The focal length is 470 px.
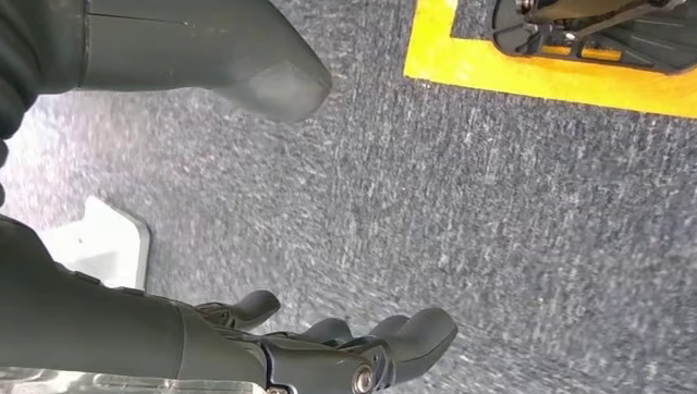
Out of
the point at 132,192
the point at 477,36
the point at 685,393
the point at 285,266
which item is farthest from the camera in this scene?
the point at 132,192

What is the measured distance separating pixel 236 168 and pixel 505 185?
634mm

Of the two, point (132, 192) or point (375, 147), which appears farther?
point (132, 192)

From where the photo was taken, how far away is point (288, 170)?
3.301 ft

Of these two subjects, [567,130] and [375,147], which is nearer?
[567,130]

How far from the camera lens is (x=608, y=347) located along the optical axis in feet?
2.163

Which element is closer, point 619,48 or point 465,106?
point 619,48

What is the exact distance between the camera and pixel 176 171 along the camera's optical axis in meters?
1.258

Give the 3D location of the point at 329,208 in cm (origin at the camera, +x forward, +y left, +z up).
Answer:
(94.2, 3.9, -2.3)

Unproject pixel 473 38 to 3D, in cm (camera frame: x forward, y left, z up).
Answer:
(75.2, -19.5, 24.9)

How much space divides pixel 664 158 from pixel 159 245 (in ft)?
3.942

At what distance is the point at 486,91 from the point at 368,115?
0.221 m

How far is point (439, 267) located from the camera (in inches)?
31.67

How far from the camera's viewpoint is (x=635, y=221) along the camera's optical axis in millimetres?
634

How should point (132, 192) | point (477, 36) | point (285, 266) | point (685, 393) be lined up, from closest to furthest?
point (685, 393) < point (477, 36) < point (285, 266) < point (132, 192)

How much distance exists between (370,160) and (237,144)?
37.9cm

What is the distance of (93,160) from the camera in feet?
5.101

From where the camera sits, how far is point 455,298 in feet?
2.595

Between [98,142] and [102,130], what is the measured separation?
0.053 metres

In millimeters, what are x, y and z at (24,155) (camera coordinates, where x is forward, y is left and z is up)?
(1933, 1389, 180)

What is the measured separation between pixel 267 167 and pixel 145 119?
527mm

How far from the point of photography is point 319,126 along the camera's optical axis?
946 millimetres

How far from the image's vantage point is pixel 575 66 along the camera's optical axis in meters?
0.669
